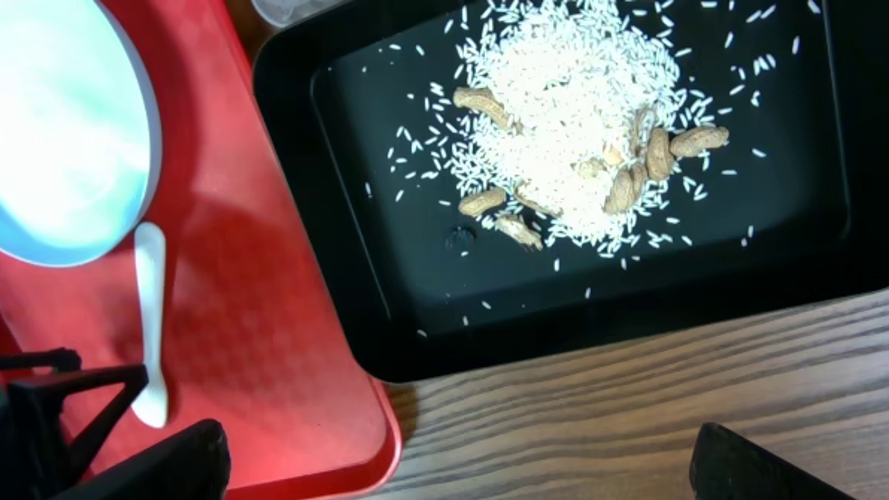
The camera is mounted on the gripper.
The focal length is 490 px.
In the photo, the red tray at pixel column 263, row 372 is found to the left of the gripper.
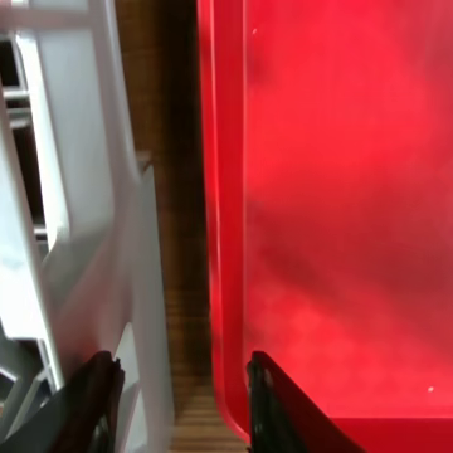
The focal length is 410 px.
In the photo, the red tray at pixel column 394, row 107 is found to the right of the gripper.
